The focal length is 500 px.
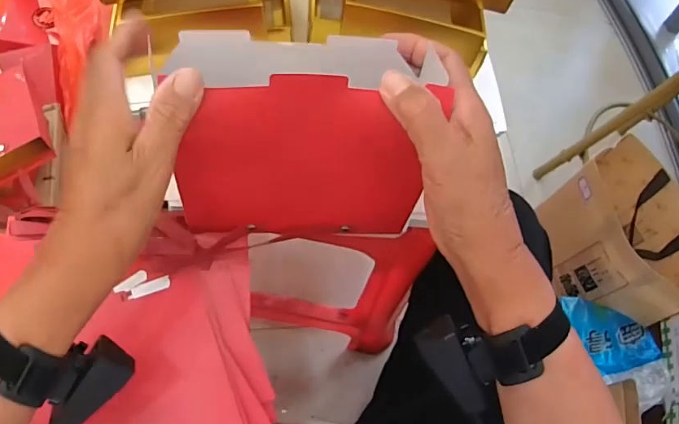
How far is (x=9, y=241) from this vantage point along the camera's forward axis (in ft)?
1.197

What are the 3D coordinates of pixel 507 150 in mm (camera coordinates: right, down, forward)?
(374, -138, 1055)

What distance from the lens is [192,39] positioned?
0.287 meters

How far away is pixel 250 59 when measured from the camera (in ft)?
0.927

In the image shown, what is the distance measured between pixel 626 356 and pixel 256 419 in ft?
2.071

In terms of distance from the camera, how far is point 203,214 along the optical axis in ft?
1.249

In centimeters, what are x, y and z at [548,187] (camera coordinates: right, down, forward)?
(46.9, -6.5, 104.2)

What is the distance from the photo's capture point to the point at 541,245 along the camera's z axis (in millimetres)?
544

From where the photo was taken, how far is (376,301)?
0.659 metres

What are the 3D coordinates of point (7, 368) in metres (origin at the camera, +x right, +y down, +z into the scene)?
(-0.179, 0.085, 0.220)

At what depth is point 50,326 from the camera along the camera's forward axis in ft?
0.764

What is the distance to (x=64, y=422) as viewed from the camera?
0.880 feet

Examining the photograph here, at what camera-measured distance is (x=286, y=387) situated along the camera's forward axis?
0.839 meters
